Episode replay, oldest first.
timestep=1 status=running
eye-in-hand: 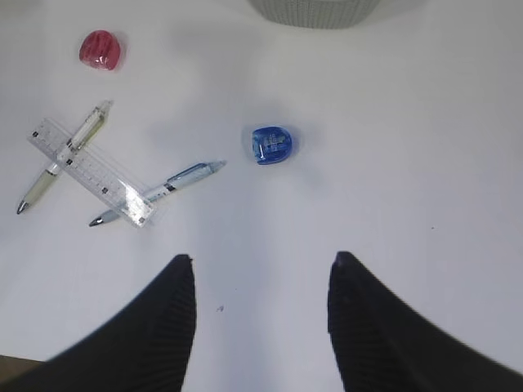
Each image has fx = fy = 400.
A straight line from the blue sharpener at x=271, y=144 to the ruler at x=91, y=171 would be 8 in long.
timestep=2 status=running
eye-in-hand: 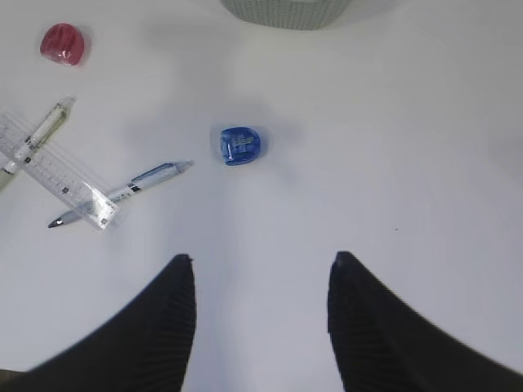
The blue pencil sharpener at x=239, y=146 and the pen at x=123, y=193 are 5 in apart.
